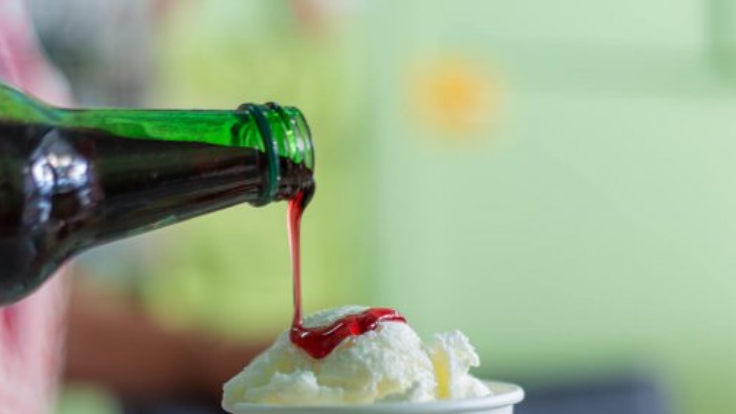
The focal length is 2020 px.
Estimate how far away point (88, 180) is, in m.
0.70
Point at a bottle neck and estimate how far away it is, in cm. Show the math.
Location: (223, 135)
Endpoints: (62, 111), (310, 155)
Apparent span = √((310 - 62)² + (155 - 111)²) = 252 px
Real span ≈ 8.6 cm
Depth = focal length · real span / apparent span = 2020 · 8.6 / 252 = 68.9 cm
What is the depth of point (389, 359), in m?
0.69
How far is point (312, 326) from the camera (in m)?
0.71
